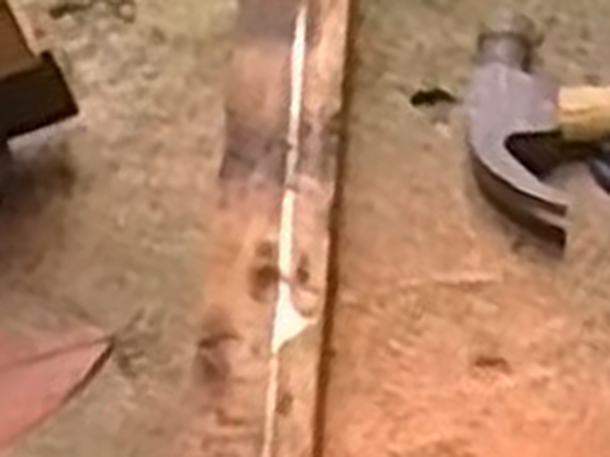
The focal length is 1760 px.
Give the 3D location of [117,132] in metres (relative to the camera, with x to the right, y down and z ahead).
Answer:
(-0.099, -0.052, 0.955)

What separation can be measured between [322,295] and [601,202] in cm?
15.6

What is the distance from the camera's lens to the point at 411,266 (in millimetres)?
892

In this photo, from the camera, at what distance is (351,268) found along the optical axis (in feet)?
2.936

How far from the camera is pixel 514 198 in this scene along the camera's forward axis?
888 millimetres

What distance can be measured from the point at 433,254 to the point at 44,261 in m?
0.199

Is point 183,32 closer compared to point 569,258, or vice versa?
point 569,258

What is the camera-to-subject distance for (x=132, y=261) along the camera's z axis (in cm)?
91.3

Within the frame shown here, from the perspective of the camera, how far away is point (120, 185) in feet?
3.077

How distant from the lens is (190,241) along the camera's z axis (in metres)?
0.917

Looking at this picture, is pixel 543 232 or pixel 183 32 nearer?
pixel 543 232

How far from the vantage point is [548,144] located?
887mm

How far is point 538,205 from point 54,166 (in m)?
0.260

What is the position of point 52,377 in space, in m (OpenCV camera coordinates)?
(-0.122, 0.072, 0.880)

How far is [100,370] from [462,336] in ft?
0.582

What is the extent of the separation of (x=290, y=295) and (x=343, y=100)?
13.9cm

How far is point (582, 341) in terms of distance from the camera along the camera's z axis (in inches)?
33.85

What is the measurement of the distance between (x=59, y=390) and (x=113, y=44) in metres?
0.208

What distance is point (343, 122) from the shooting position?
89.8cm

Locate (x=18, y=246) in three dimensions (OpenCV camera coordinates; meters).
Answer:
(-0.146, 0.009, 0.926)
